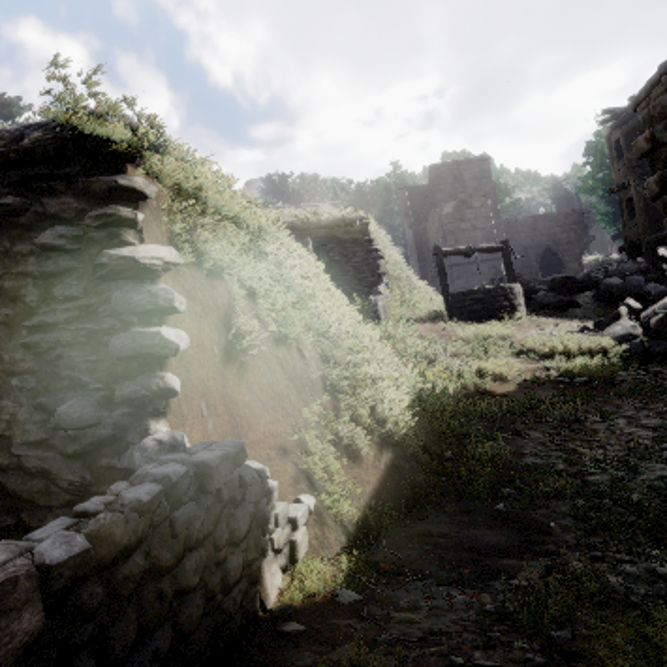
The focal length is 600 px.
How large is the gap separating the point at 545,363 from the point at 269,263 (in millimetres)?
6392

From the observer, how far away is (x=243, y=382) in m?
4.41

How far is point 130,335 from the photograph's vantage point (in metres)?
3.39

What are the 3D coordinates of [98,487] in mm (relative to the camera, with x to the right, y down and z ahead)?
(-1291, 820, 3409)

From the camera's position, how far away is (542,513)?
17.1ft

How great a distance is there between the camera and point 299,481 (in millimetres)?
4447

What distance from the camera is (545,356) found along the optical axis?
11.0 metres

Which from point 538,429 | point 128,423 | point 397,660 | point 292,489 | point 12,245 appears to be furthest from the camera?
point 538,429

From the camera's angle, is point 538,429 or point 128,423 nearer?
point 128,423

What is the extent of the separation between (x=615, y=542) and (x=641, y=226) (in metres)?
25.7

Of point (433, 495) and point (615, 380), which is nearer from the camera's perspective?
point (433, 495)

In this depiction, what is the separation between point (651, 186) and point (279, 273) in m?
8.90

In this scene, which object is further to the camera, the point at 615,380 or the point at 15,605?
the point at 615,380

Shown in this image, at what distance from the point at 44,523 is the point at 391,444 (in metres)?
3.07

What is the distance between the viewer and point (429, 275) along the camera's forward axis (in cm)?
3993

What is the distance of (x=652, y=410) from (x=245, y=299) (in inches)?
232

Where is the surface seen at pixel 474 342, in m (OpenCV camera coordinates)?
(2.66, 0.11, 11.79)

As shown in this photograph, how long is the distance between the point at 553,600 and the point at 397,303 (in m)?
12.7

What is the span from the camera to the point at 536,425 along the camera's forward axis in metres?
7.63

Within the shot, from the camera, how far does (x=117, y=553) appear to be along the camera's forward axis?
7.26 ft

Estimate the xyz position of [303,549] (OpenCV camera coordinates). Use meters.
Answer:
(-0.20, 1.33, 4.09)

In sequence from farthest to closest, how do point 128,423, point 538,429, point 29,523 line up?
point 538,429 > point 29,523 > point 128,423

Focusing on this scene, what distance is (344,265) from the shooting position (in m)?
18.1
